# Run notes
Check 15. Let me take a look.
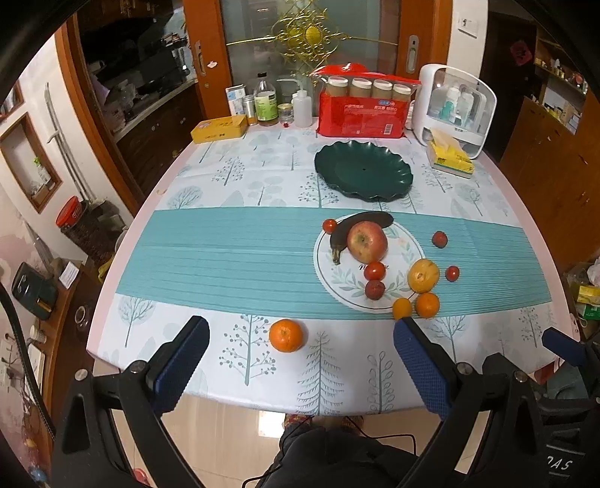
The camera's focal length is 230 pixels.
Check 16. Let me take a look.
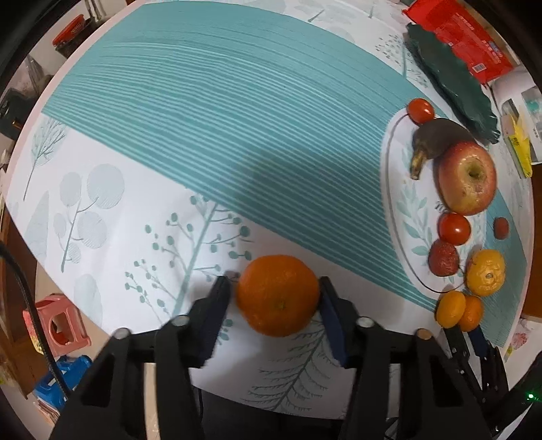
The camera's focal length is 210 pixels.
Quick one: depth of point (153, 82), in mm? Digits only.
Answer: 125
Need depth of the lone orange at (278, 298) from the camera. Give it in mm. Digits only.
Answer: 98
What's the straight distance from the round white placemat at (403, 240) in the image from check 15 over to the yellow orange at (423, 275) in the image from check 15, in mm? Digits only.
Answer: 109
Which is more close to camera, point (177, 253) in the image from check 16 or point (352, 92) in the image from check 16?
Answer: point (177, 253) in the image from check 16
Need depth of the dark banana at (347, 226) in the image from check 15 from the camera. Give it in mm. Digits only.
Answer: 393
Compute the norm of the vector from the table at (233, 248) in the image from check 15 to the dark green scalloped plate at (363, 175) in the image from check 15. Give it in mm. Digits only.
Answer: 346
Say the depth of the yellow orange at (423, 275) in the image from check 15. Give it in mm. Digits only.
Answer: 318
